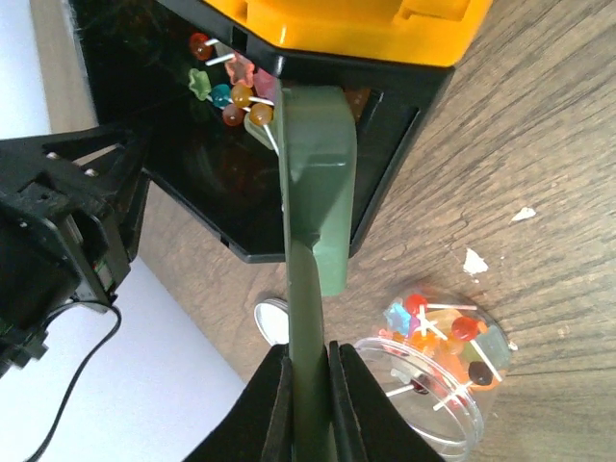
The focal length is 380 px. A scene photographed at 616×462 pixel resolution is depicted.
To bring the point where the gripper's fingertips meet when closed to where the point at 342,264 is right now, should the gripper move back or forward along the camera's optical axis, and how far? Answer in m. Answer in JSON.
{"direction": "forward", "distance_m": 0.042}

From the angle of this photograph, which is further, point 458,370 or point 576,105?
point 458,370

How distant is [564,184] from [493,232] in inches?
1.62

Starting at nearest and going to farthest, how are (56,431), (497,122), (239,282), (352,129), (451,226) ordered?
1. (352,129)
2. (497,122)
3. (451,226)
4. (239,282)
5. (56,431)

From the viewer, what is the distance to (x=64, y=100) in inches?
18.58

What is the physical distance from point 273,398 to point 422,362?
0.16 metres

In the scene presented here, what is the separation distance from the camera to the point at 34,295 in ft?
0.53

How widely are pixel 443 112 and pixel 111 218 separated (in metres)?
0.17

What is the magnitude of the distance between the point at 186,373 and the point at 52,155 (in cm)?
52.6

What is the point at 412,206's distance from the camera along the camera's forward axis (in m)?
0.21

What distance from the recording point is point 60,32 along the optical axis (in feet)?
1.25

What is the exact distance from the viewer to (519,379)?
231 millimetres

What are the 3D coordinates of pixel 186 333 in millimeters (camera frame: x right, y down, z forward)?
(-208, 178, 649)

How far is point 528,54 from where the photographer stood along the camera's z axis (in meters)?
0.14

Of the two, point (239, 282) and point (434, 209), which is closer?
point (434, 209)

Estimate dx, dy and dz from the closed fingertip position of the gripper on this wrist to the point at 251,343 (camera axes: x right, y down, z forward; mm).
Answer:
(-73, 113, 397)

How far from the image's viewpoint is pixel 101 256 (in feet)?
0.61

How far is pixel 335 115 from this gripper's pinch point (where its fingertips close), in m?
0.07

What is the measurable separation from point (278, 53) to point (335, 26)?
0.062 feet

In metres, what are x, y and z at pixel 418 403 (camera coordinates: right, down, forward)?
(0.075, 0.116, 0.250)

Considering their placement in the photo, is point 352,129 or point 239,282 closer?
point 352,129

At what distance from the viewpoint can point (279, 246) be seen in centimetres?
20.4

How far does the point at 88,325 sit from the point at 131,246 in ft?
1.54

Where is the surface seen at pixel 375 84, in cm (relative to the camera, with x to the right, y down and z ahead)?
(2.5, -5.3, 13.4)

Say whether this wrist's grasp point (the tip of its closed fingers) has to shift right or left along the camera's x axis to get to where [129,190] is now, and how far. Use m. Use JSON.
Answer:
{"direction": "left", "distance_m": 0.095}

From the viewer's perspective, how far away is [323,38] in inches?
4.53

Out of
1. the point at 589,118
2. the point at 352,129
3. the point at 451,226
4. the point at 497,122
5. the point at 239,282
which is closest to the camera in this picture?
the point at 352,129
